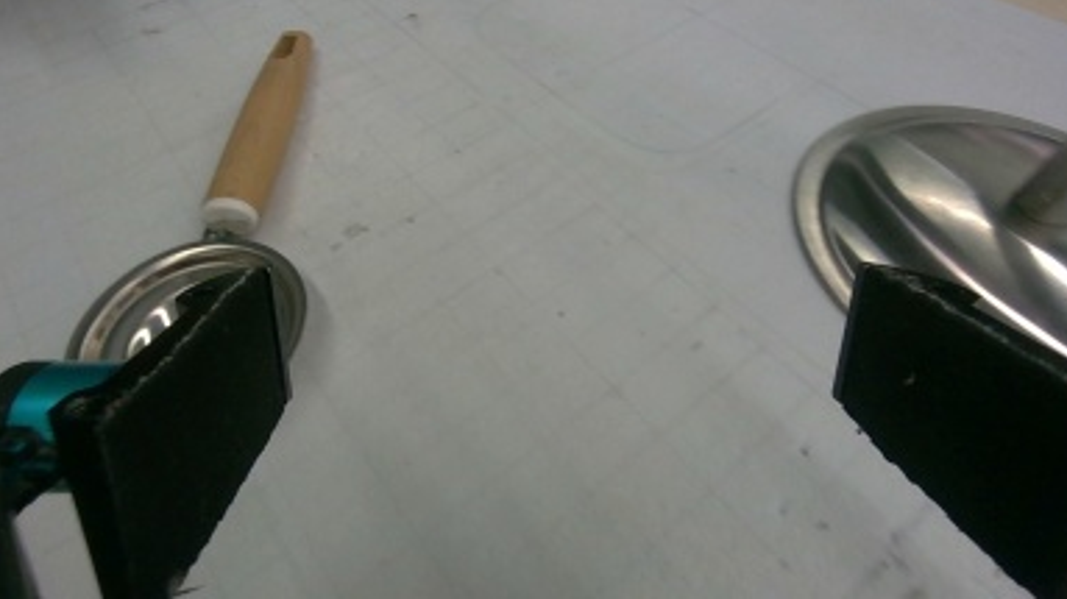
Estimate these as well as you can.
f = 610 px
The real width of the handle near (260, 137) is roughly 2.2 centimetres.
